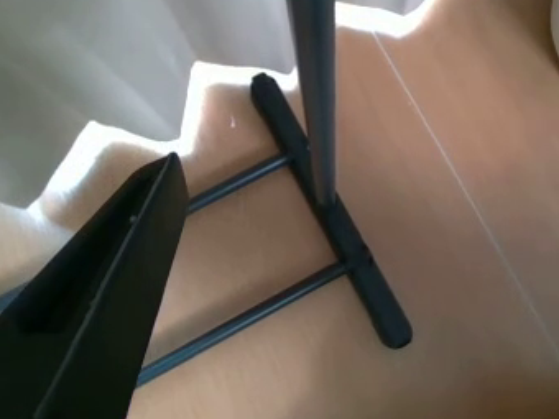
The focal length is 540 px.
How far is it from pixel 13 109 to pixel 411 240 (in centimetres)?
49.5

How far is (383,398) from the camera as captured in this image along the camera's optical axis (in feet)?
2.216

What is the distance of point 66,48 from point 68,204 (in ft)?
1.069

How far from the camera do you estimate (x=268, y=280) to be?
721 millimetres

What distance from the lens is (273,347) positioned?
27.71 inches

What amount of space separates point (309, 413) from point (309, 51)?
522mm

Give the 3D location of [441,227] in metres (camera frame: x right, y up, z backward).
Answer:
(0.220, -0.025, -0.712)

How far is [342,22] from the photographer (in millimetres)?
789

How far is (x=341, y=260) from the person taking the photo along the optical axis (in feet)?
2.305

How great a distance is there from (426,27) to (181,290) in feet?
1.688

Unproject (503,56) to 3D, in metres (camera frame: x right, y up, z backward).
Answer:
(0.331, 0.226, -0.755)

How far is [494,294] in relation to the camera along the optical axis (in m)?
0.686

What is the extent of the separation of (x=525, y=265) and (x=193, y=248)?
0.444 metres

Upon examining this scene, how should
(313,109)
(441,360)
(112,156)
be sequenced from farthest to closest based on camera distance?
(112,156) → (441,360) → (313,109)

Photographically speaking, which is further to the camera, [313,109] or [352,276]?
[352,276]

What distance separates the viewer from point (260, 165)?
2.426ft

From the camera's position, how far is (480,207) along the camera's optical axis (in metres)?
0.712

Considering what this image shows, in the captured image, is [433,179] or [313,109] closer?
[313,109]

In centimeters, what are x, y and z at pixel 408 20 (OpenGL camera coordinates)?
(19.3, 28.3, -78.1)

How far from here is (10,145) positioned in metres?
0.644

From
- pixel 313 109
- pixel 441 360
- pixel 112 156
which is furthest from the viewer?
pixel 112 156

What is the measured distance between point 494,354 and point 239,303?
337mm

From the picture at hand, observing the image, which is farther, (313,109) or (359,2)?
(359,2)
